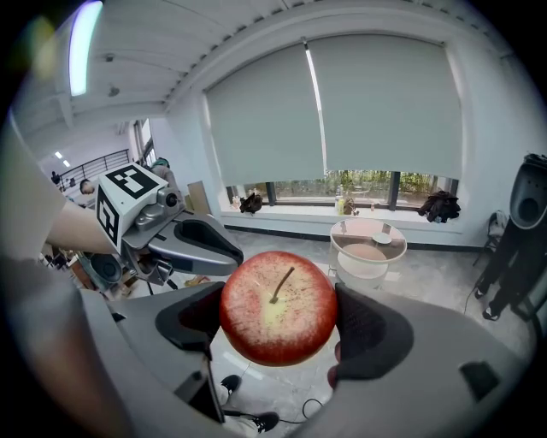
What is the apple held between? The gripper's two fingers
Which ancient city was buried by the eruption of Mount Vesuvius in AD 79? Pompeii was buried by the eruption of Mount Vesuvius in AD 79.
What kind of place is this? An indoor room with large windows
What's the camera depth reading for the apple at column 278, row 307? 6 centimeters
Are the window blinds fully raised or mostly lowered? Mostly lowered
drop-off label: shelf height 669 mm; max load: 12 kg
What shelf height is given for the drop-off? The shelf height given is 669 mm.
